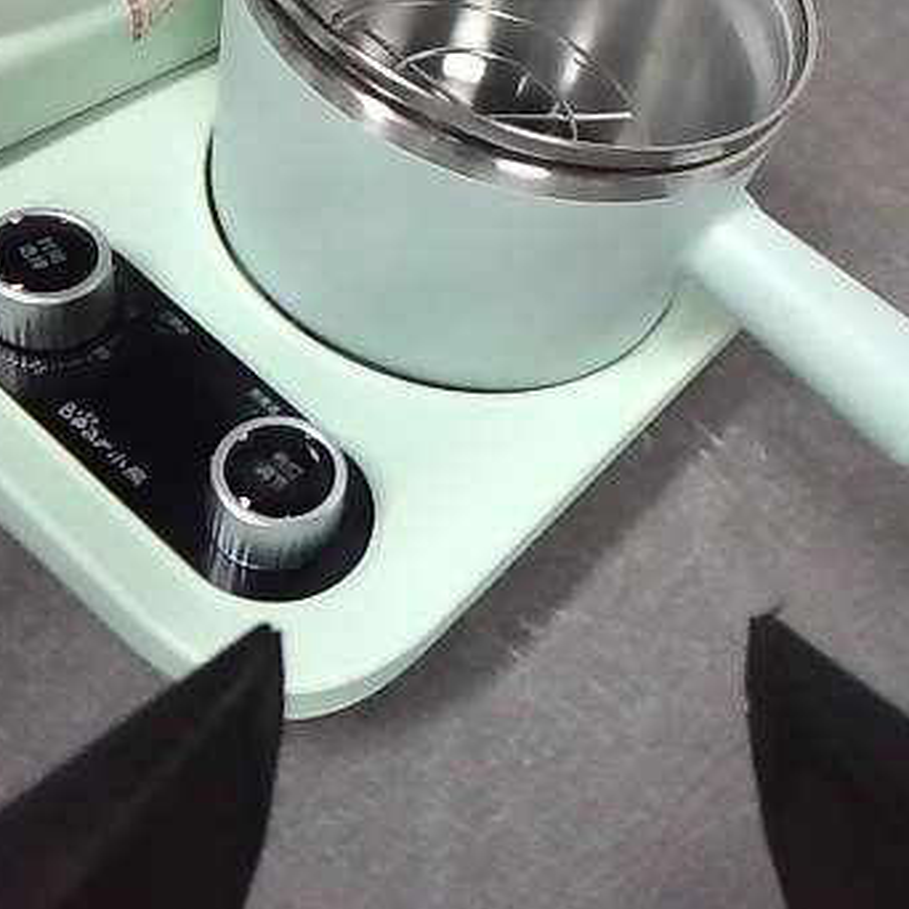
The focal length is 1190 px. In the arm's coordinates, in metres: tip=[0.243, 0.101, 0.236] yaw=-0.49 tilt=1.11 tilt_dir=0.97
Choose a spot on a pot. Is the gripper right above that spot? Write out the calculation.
Pot: at (495, 126)
Going straight down, the gripper lands: below the picture
Offset right in the picture ≈ 0.007 m
Offset up in the picture ≈ 0.160 m
Picture right, in the arm's axes = (cos(yaw), sin(yaw)) = (cos(-0.49), sin(-0.49)) = (0.882, -0.471)
Picture up, in the arm's axes = (-sin(yaw), cos(yaw)) = (0.471, 0.882)
Move = offset right × picture right + offset up × picture up = 0.007 × (0.882, -0.471) + 0.160 × (0.471, 0.882) = (0.082, 0.138) m
Target = tip + move = (0.243, 0.101) + (0.082, 0.138) = (0.325, 0.239) m
Distance to move = √(0.082² + 0.138²) = 0.161 m
Lined up (within 0.02 m)? 0.161 ≥ 0.02, so no
